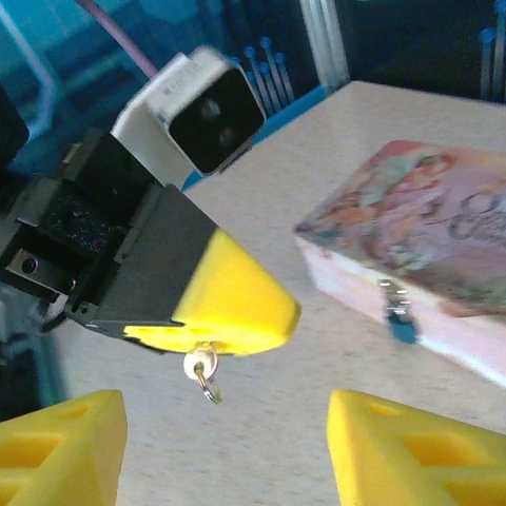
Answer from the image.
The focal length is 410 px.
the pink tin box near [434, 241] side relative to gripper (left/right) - Right
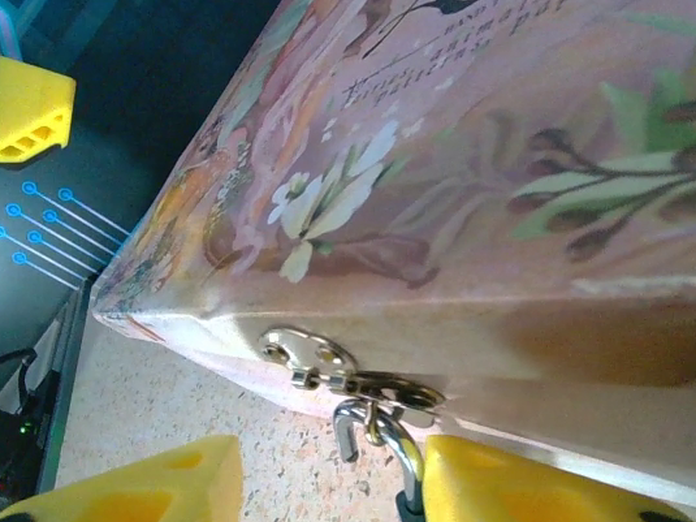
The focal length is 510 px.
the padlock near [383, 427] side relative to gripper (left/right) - Right
